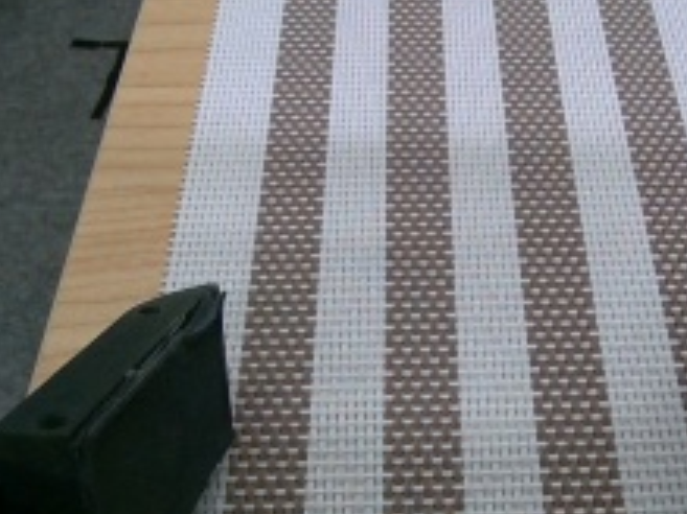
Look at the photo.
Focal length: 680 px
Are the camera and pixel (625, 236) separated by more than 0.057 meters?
Yep.

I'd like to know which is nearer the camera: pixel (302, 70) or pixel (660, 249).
pixel (660, 249)

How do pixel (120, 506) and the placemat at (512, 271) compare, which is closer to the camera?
pixel (120, 506)

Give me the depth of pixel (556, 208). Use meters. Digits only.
0.116

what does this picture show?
a striped brown and white woven mat lies on a light wooden surface, with a dark gripper finger at the lower left and grey floor beyond the edge.

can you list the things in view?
a striped woven mat, a wooden surface, a dark gripper finger, grey floor, a thin black thing on the floor

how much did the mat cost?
i can't tell its price from a photo.

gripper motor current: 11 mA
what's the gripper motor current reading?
11 mA

